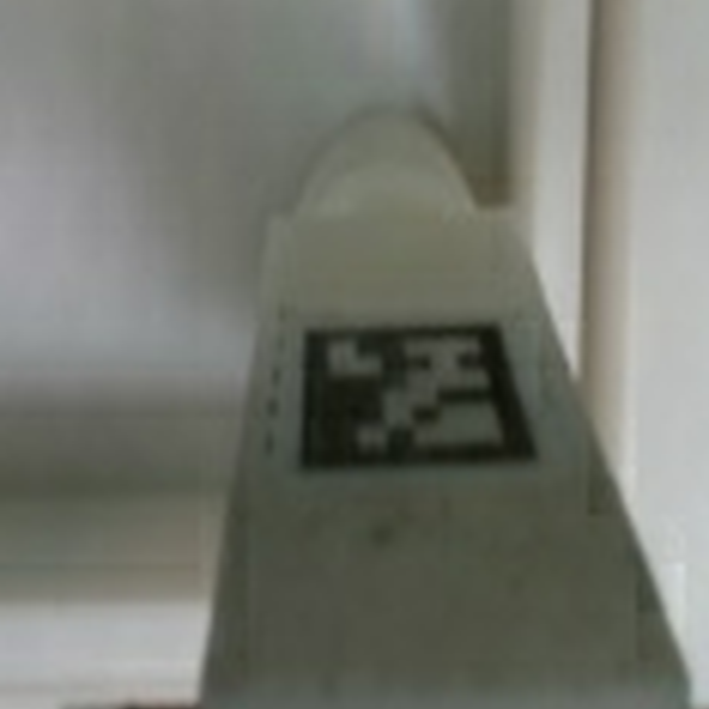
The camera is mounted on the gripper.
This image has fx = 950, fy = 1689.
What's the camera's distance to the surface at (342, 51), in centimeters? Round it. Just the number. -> 15
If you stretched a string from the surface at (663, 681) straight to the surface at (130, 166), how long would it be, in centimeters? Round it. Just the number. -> 11
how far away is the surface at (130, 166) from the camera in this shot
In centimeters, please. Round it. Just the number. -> 15
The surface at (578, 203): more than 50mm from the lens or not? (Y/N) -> Y
